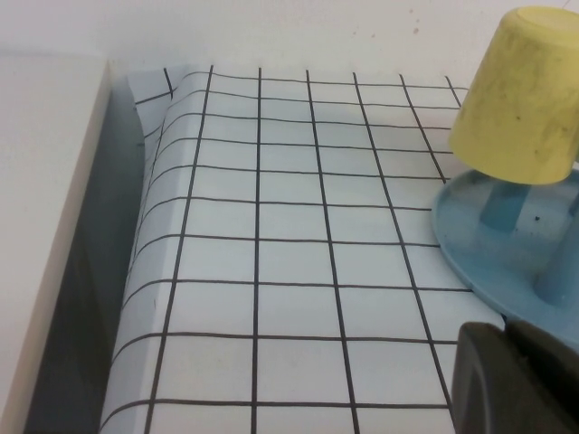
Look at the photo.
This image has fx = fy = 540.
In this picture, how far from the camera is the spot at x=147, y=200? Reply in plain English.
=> The camera is 16.3 in from the spot at x=147, y=200.
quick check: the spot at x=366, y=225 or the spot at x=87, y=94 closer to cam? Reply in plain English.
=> The spot at x=366, y=225 is closer.
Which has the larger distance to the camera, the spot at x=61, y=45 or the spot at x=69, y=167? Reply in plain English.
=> The spot at x=61, y=45 is further away.
